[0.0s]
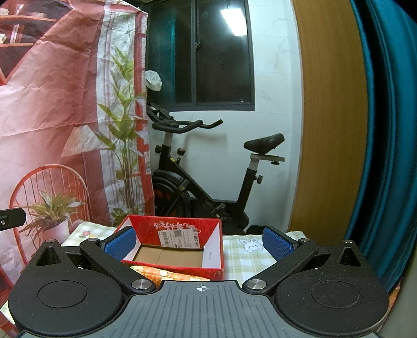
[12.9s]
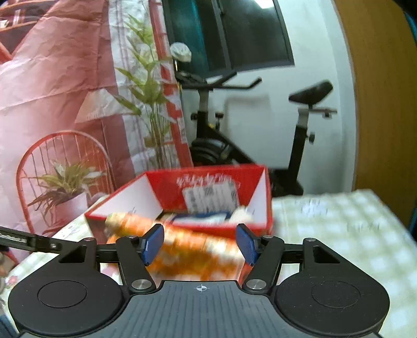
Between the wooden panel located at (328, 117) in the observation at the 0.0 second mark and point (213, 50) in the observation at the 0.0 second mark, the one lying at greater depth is point (213, 50) in the observation at the 0.0 second mark.
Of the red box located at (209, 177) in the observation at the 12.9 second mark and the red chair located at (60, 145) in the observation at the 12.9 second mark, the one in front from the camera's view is the red box.
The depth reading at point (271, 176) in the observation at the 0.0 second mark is 4 feet.
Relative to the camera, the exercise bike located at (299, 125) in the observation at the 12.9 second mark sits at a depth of 3 feet.
